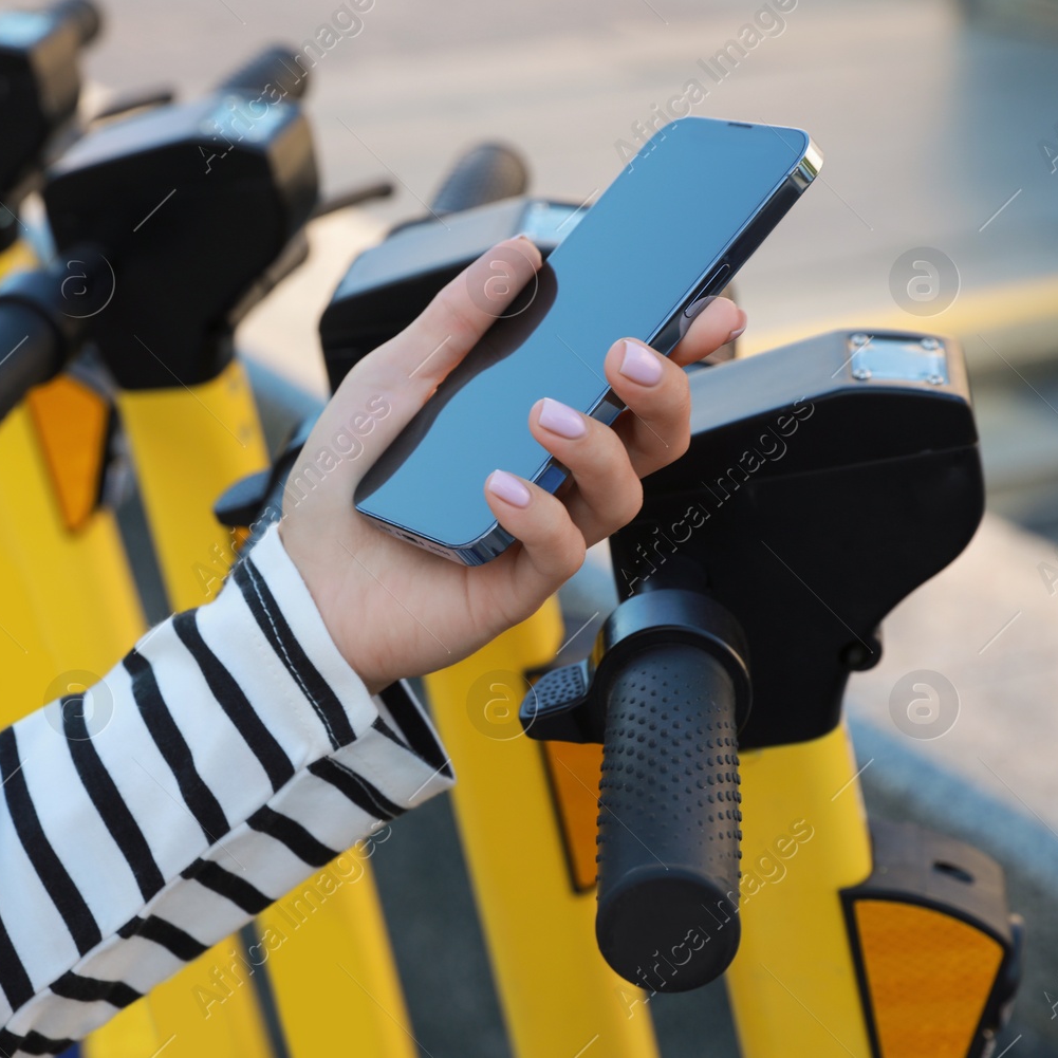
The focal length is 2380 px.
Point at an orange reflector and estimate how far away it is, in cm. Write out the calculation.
Pixel: (71, 443)
Endpoints: (62, 377), (84, 524)
Size in the image = √((84 − 62)² + (524 − 377)²) = 149 px
True size ≈ 5.8 cm
Distance = focal length × true size ÷ size in the image = 2380 × 5.8 ÷ 149 = 92.6 cm
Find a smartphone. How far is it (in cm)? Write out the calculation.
Pixel: (582, 318)
Endpoints: (389, 531), (772, 128)
Size in the image = √((772 − 389)² + (531 − 128)²) = 556 px
True size ≈ 14.0 cm
Distance = focal length × true size ÷ size in the image = 2380 × 14.0 ÷ 556 = 59.9 cm
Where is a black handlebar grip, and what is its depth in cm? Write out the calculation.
Pixel: (668, 820)
Endpoints: (665, 989), (671, 644)
Size in the image = √((671 − 665)² + (989 − 644)²) = 345 px
True size ≈ 7.8 cm
Distance = focal length × true size ÷ size in the image = 2380 × 7.8 ÷ 345 = 53.8 cm
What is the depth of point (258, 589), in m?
0.658
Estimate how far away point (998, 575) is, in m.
0.893
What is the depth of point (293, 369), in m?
1.187
